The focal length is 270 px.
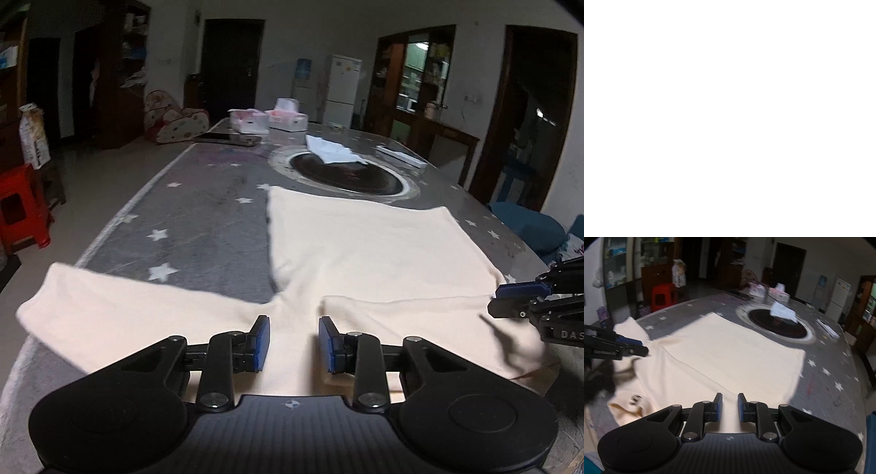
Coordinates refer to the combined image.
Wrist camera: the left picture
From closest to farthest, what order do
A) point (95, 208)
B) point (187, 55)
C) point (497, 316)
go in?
point (497, 316)
point (95, 208)
point (187, 55)

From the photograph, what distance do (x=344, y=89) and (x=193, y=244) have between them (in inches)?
178.92

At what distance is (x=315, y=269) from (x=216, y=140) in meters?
0.499

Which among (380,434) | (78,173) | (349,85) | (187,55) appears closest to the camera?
(380,434)

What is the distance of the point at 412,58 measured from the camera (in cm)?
333.5

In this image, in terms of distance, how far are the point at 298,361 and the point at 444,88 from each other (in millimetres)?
3397

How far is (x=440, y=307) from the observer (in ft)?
0.701

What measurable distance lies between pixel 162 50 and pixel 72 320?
4.367 meters

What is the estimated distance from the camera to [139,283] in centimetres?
19.0

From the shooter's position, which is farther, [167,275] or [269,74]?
[269,74]

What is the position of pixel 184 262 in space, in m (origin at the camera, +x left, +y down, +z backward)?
(0.098, 0.006, -0.232)

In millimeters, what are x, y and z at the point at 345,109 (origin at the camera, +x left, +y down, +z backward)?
(-858, -2433, -3964)

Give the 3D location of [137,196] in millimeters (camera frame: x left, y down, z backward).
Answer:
(222, -85, -332)

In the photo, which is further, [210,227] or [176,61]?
[176,61]

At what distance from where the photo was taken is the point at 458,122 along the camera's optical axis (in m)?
2.174

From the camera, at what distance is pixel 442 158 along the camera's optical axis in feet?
8.371

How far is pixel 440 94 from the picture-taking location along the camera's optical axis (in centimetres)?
250.0

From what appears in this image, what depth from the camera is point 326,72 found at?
12.434 feet

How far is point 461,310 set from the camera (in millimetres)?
215

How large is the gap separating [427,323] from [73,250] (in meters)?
1.708

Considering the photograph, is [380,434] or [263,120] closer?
[380,434]

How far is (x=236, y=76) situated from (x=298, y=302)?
4.897 metres

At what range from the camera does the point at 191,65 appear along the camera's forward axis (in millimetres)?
3381
